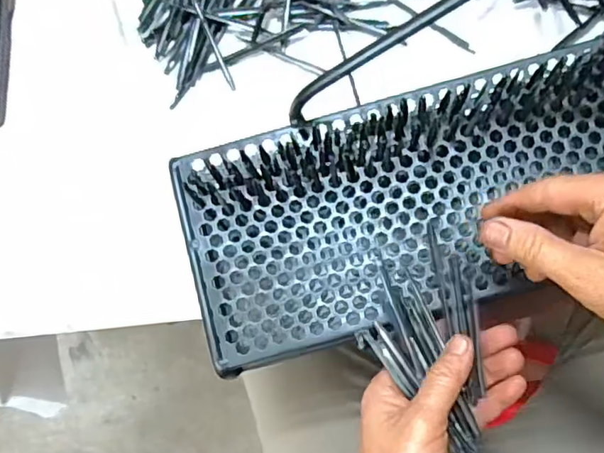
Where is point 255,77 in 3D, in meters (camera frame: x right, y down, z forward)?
(-0.035, -0.117, 0.473)

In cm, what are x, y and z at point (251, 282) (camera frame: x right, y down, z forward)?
(-3.0, 3.8, 34.8)

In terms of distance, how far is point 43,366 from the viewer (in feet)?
2.01

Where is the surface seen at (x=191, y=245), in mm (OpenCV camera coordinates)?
(-68, 14, 358)

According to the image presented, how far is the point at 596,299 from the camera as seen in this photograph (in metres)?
0.25

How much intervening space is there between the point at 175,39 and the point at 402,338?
12.50 inches

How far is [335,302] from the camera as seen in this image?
337 millimetres

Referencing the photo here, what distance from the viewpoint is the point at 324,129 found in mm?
362

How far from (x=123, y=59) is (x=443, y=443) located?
0.40 metres

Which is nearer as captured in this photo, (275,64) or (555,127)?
(555,127)

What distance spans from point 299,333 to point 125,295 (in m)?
0.25

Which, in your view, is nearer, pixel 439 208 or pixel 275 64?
pixel 439 208

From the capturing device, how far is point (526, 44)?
44.4 centimetres

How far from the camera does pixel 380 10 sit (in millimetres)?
460

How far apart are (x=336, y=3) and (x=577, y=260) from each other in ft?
0.99

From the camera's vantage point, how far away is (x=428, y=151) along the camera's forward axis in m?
0.35

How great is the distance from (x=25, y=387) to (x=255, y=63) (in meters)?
0.41

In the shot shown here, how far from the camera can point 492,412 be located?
0.996 feet

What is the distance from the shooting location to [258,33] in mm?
476

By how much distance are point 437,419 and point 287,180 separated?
17.5 cm
